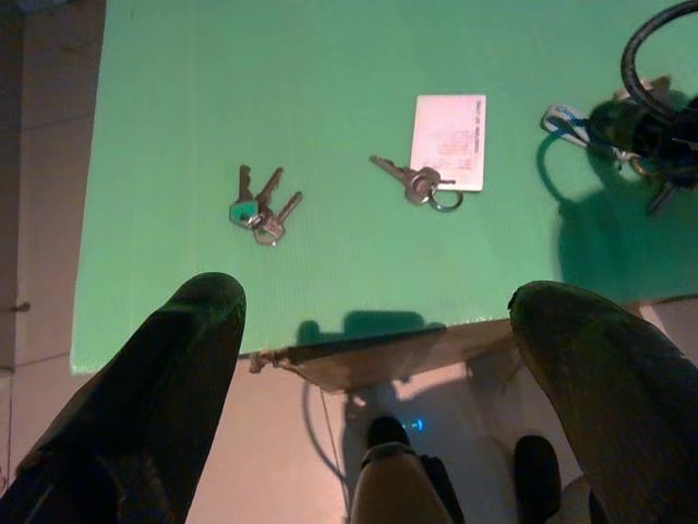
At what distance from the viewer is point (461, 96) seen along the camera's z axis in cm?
32.6

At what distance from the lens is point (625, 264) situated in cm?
27.9

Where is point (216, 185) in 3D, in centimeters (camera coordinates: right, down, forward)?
(-9.7, -5.9, 31.5)

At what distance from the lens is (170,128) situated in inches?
13.18

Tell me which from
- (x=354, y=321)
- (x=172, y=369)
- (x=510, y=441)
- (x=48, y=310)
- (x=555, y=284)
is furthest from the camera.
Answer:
(x=48, y=310)

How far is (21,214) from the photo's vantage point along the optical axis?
884 millimetres

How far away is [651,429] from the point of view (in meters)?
0.061

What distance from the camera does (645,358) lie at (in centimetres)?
6.6

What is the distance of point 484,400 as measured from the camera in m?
0.720

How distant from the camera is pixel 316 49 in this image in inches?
13.86

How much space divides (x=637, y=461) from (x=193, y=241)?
28.5 centimetres

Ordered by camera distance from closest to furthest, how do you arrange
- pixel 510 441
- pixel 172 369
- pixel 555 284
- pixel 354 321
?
pixel 172 369, pixel 555 284, pixel 354 321, pixel 510 441

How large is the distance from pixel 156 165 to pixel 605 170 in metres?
0.320

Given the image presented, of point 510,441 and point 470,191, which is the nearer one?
point 470,191

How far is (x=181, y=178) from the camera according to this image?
1.046 feet

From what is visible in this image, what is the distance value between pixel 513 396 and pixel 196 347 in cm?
73.1

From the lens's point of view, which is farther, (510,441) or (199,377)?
(510,441)

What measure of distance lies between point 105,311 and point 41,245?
73.2cm

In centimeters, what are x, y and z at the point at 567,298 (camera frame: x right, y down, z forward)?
(4.3, 0.6, 8.7)

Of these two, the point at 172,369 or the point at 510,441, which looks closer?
the point at 172,369

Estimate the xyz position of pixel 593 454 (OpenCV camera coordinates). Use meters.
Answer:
(0.040, 0.031, 0.073)

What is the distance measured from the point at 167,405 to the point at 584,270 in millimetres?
279

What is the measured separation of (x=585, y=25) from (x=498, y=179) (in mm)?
161
